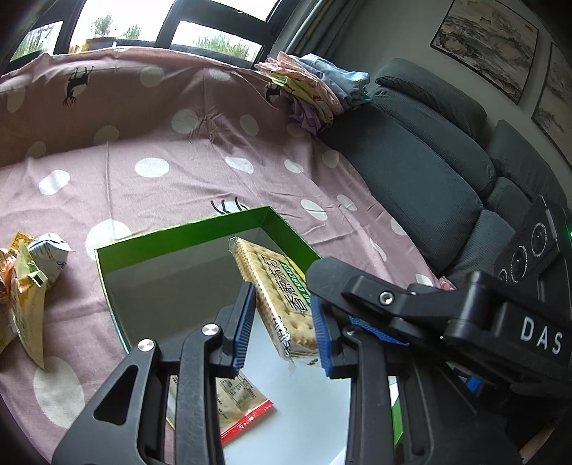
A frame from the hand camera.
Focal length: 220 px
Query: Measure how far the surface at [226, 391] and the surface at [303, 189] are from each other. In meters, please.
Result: I'd say 0.467 meters.
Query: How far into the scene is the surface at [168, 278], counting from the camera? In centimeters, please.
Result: The surface at [168, 278] sits about 20.8 centimeters away.
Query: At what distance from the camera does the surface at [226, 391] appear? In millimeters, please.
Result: It's roughly 142 millimeters from the lens.
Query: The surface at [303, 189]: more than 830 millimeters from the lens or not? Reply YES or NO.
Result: NO
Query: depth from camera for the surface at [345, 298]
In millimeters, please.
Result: Approximately 81 millimeters.
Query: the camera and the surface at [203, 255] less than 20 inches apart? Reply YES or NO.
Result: YES
